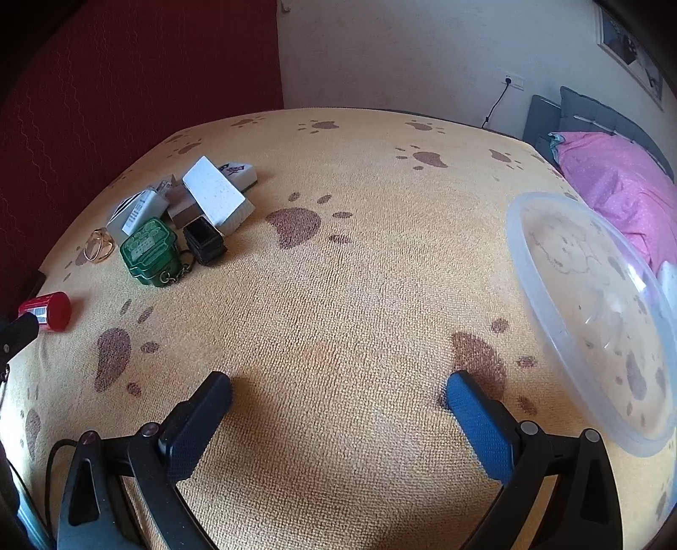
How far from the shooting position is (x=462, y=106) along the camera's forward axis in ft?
3.635

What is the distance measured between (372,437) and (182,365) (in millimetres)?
98

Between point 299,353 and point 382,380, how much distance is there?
0.040 metres

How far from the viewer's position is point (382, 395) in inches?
4.20

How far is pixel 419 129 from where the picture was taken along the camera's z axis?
0.313 meters

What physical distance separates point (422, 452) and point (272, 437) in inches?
2.46

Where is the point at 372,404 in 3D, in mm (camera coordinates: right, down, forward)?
(14, 45, 104)

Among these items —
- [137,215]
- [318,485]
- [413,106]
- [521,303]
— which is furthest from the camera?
[413,106]

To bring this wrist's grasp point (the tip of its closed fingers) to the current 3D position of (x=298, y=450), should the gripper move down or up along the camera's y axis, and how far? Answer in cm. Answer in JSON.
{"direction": "down", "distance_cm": 2.5}

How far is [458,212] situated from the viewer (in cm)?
18.6

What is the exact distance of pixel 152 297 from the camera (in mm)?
139

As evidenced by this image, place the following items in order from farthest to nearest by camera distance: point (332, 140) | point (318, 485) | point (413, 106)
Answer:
1. point (413, 106)
2. point (332, 140)
3. point (318, 485)

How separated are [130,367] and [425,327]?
0.544 ft

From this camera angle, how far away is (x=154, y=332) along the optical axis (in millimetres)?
124

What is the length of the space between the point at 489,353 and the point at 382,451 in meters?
0.072

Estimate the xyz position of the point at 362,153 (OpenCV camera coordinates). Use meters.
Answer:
(0.024, -0.153, 0.246)

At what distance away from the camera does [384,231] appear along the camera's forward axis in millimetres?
169

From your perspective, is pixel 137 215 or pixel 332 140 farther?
pixel 332 140

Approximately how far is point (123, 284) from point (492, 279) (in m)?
0.258

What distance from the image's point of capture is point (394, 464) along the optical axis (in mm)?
89

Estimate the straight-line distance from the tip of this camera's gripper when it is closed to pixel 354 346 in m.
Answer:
0.017

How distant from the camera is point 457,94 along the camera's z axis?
105.7cm

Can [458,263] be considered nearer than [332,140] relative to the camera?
Yes

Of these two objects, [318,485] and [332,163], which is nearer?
[318,485]

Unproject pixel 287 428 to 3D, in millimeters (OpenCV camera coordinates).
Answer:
(-22, 54, 98)

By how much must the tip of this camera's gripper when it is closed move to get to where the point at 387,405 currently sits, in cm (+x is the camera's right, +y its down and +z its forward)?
(1.9, 0.9, -2.5)

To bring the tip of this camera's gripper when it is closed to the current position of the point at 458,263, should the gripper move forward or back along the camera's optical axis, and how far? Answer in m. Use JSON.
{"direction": "forward", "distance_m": 0.023}
